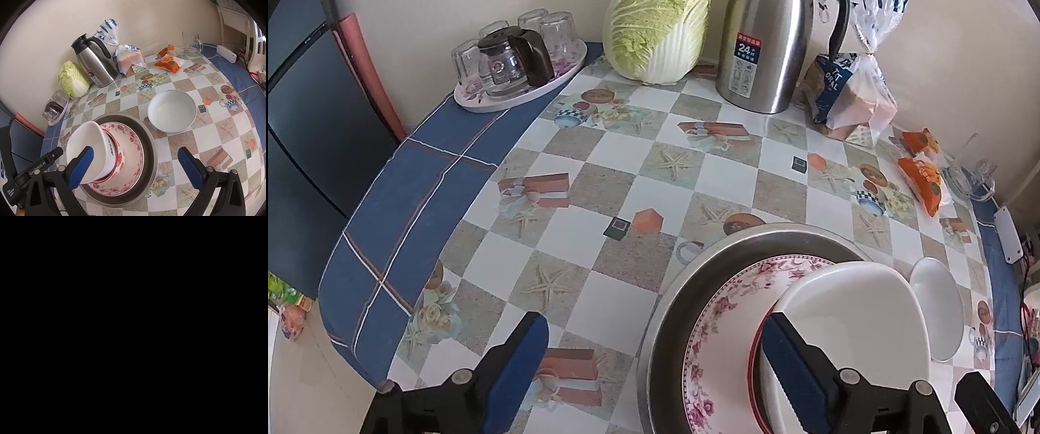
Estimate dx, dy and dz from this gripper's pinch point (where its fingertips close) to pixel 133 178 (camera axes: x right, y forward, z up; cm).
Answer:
(-0.5, 5.5, -9.0)

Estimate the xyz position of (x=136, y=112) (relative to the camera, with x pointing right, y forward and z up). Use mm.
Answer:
(4, 316, 16)

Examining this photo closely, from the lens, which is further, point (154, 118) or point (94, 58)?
point (94, 58)

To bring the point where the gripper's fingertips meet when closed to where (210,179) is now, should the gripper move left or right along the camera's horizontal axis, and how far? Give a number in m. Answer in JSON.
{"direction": "right", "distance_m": 0.056}

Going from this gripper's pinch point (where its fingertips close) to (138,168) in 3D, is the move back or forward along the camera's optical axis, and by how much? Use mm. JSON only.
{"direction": "forward", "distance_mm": 60}

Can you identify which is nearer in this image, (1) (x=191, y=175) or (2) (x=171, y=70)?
(1) (x=191, y=175)

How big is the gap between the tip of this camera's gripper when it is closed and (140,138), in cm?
8.1

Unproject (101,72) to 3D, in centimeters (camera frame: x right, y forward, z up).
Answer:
(-15.1, 41.1, 20.2)

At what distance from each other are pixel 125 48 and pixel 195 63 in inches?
11.69

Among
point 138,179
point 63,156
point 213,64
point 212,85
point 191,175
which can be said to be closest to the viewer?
point 191,175

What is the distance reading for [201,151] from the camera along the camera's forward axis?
18.9cm

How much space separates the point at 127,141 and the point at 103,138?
3.87 inches

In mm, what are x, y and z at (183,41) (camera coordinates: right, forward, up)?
(227, 338, 353)

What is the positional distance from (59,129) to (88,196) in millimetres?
440

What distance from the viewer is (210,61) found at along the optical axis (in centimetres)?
30.3

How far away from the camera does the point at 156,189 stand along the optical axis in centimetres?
18.5

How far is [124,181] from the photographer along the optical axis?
0.192 meters

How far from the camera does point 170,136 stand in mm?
238

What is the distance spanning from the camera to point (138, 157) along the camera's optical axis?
0.201 metres

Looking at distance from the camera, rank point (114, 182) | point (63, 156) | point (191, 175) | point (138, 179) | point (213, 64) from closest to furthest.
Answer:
point (191, 175) → point (138, 179) → point (114, 182) → point (213, 64) → point (63, 156)

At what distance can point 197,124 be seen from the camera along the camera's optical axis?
22.4cm

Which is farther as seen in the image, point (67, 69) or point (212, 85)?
point (67, 69)

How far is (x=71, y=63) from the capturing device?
1.209 ft

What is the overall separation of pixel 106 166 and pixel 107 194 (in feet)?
0.344

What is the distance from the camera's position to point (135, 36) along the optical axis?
15.34 inches

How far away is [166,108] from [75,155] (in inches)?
9.41

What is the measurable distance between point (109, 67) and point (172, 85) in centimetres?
29.9
